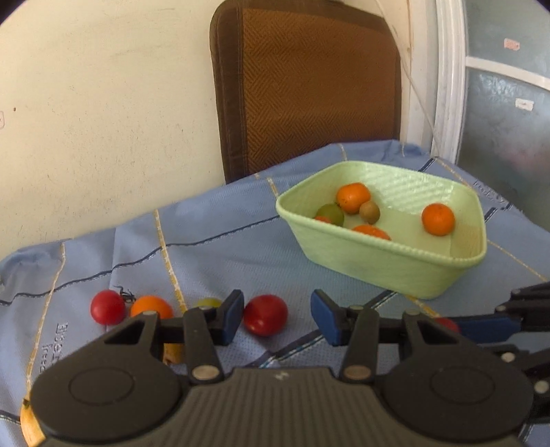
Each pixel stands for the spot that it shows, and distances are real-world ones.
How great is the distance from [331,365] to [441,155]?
1.738 feet

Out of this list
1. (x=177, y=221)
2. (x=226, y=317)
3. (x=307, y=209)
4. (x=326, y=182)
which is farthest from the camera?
(x=177, y=221)

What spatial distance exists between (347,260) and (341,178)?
0.15m

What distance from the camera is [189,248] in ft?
0.84

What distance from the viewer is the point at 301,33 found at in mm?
279

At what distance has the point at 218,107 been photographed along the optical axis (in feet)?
0.98

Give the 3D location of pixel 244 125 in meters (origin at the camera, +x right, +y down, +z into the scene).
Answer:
(-0.051, -0.154, 0.327)

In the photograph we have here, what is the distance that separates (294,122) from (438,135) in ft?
1.18

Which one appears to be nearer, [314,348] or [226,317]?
[226,317]

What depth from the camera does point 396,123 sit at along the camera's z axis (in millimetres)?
473

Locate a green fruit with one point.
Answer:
(207, 302)

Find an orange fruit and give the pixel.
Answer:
(151, 306)

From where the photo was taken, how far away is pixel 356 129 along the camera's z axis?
0.43m

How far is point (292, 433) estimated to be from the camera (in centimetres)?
4.0

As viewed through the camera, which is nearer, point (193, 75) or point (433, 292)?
point (433, 292)

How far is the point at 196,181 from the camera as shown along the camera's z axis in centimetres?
35.4

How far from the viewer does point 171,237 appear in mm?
276

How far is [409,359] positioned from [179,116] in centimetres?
35.1

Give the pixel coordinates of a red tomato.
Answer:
[265, 314]

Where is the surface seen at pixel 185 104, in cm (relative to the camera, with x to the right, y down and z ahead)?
(-12.7, -17.6, 29.0)
